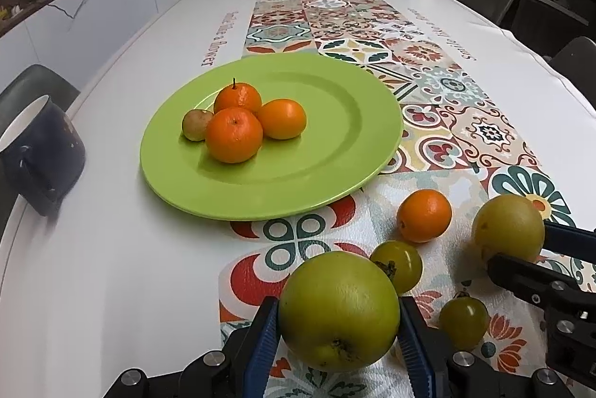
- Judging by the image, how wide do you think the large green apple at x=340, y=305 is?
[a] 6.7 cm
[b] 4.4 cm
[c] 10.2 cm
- b
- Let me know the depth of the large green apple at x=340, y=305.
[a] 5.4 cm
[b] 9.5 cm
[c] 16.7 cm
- b
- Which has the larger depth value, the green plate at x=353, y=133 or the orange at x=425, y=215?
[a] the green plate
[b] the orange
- a
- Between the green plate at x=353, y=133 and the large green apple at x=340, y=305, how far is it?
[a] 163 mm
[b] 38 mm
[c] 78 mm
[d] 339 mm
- a
